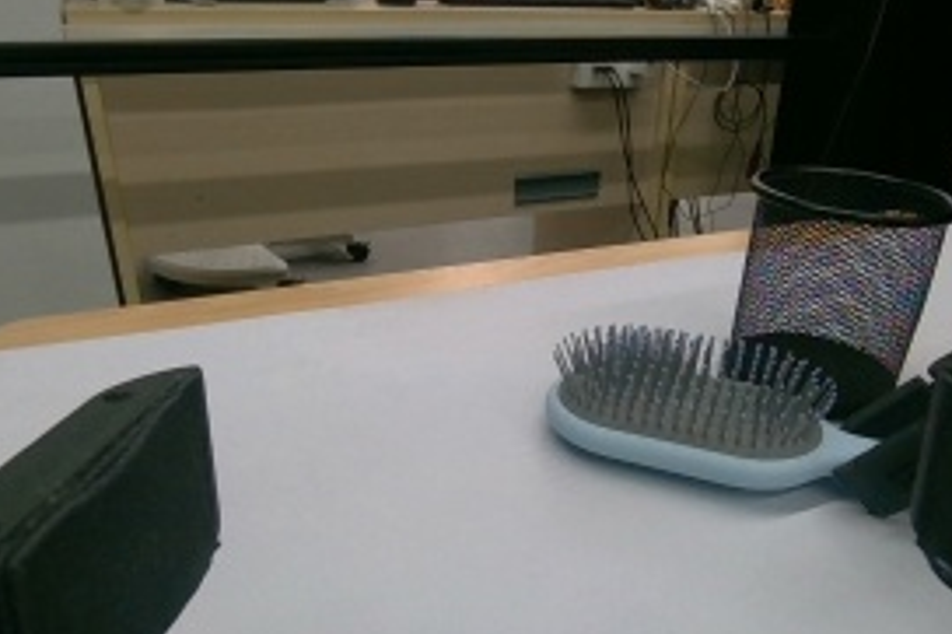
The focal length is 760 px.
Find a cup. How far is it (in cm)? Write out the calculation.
Pixel: (848, 225)
Edges: (746, 268), (919, 311)
Span in the image = sqrt((919 - 746)^2 + (311 - 268)^2) = 178 px
Real span ≈ 7.7 cm
Depth = focal length * real span / span in the image = 760 * 7.7 / 178 = 32.9 cm
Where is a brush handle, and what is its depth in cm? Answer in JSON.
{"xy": [750, 474], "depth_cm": 29.2}
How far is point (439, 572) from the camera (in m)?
0.255
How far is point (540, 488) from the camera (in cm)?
29.9
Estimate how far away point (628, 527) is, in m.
0.279
